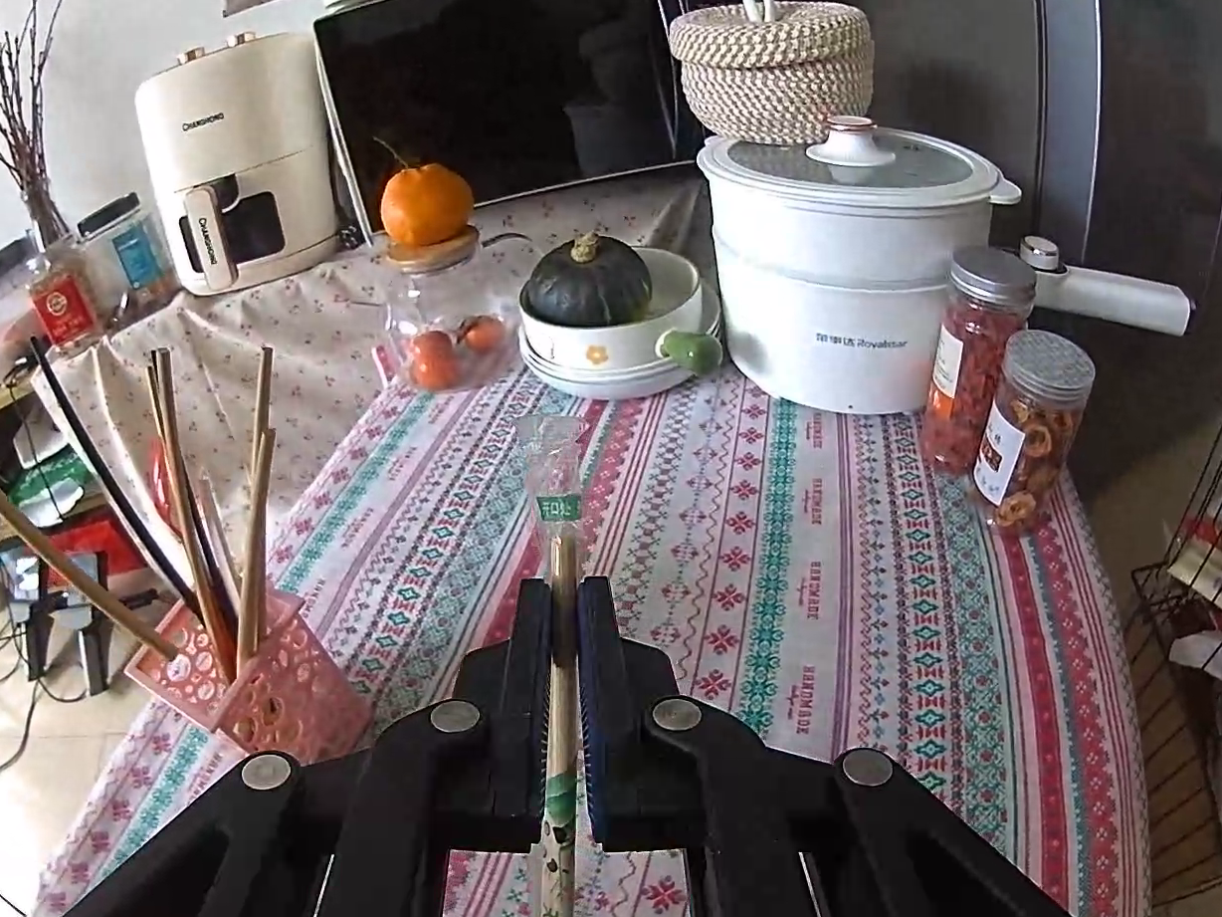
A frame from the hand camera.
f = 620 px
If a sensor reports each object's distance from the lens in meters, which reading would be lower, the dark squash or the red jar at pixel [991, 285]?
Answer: The red jar.
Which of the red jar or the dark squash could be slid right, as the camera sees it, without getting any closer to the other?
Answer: The red jar.
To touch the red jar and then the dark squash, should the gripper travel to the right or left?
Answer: Left.
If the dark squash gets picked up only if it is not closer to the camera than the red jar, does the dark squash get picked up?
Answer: Yes.
